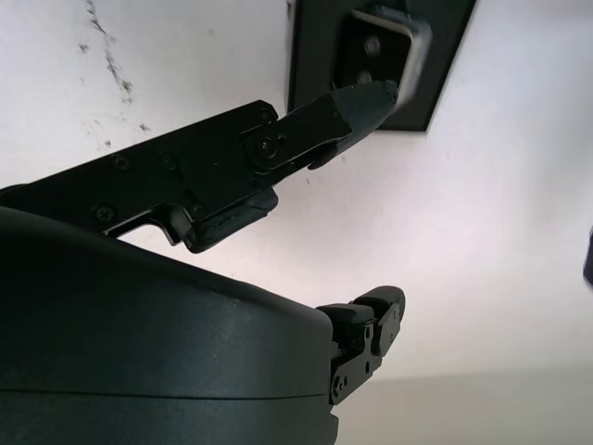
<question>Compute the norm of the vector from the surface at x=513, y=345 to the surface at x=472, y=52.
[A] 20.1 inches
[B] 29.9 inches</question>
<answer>A</answer>
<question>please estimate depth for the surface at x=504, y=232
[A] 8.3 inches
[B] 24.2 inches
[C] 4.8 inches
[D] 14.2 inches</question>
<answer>D</answer>
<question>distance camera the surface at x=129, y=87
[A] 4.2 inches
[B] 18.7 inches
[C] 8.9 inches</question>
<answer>C</answer>
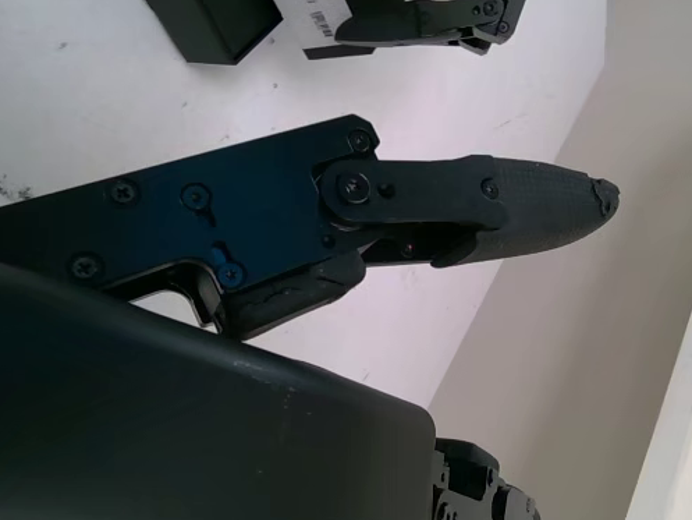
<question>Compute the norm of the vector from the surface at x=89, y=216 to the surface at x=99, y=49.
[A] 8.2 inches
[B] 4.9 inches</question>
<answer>A</answer>
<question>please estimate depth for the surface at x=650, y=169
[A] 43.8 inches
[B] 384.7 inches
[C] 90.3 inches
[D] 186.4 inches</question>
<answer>A</answer>
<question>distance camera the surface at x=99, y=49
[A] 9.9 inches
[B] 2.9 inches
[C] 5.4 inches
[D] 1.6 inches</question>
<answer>A</answer>
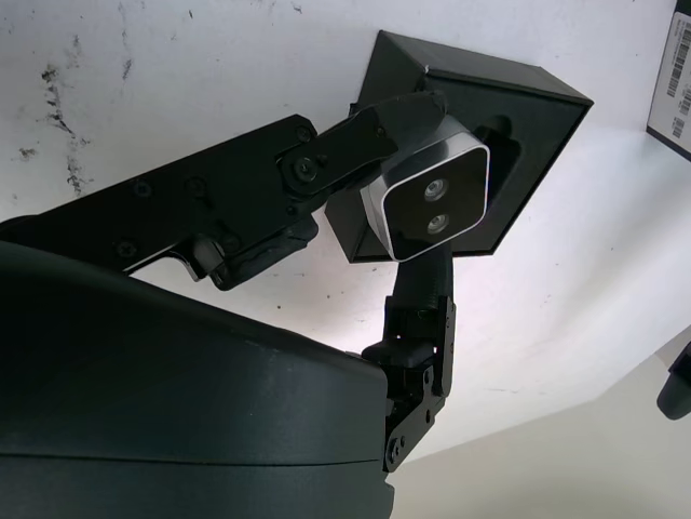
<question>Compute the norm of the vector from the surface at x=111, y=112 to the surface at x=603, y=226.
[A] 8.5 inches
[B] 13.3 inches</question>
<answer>B</answer>
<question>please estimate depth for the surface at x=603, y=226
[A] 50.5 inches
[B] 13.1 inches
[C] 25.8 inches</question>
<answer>B</answer>
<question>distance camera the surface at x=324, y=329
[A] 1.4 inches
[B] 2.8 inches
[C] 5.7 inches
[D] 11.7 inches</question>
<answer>D</answer>
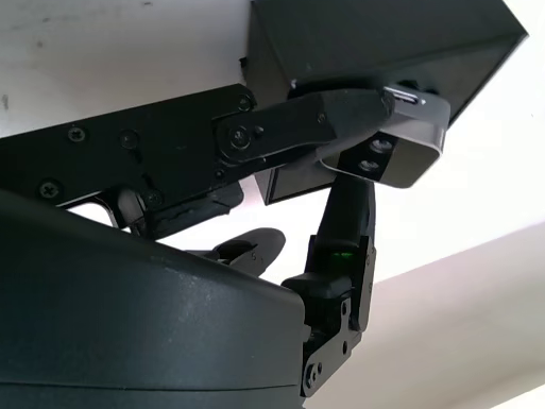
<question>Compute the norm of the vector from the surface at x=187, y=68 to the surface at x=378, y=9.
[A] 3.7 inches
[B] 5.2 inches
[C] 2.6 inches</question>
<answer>C</answer>
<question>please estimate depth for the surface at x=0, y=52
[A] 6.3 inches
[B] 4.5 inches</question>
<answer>B</answer>
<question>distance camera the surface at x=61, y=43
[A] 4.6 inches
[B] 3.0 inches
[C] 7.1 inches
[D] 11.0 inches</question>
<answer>A</answer>
